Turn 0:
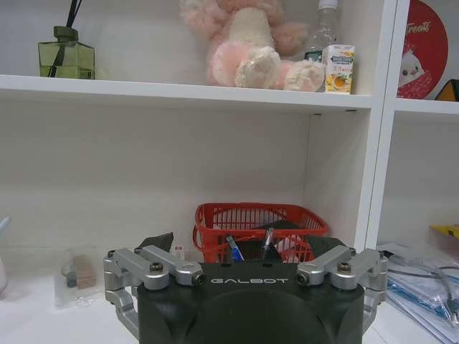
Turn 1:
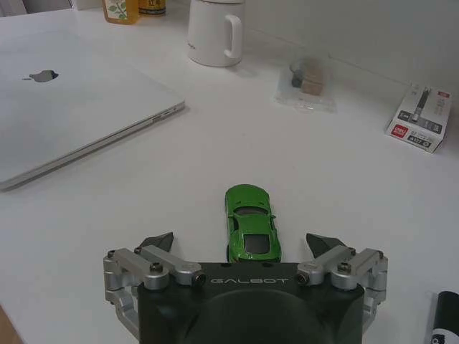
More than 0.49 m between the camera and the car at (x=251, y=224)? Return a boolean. False
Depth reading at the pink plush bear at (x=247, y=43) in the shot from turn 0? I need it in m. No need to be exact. 0.42 m
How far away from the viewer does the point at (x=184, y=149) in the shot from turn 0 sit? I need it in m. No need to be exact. 0.63 m
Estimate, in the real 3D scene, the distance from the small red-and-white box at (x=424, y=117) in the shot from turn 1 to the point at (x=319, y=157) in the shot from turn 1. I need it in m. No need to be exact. 0.16 m
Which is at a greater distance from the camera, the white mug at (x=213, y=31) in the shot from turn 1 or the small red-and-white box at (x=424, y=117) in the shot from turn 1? The white mug
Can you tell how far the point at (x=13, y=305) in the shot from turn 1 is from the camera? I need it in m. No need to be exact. 0.17 m
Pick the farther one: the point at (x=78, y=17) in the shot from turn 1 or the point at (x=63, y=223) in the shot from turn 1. The point at (x=78, y=17) in the shot from turn 1
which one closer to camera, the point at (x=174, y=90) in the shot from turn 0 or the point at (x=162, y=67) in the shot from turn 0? The point at (x=174, y=90) in the shot from turn 0
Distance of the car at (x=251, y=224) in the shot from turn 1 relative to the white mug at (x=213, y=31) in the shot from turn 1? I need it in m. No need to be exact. 0.32 m
